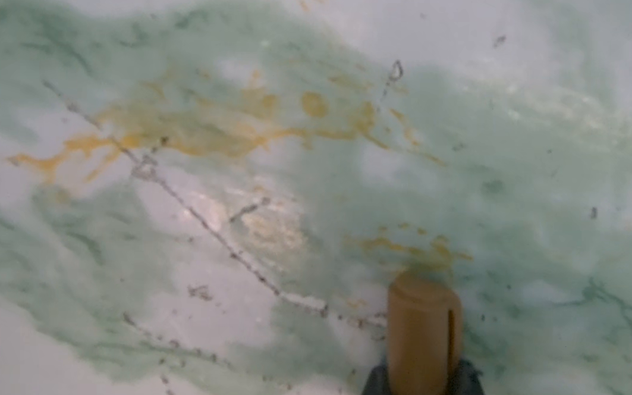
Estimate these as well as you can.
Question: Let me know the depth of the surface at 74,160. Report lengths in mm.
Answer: 95

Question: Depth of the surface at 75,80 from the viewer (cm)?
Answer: 8.9

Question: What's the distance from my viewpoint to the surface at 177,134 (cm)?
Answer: 8.8

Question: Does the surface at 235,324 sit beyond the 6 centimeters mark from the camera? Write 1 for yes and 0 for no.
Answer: 1

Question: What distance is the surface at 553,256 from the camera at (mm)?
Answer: 78

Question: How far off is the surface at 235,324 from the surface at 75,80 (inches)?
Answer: 2.3

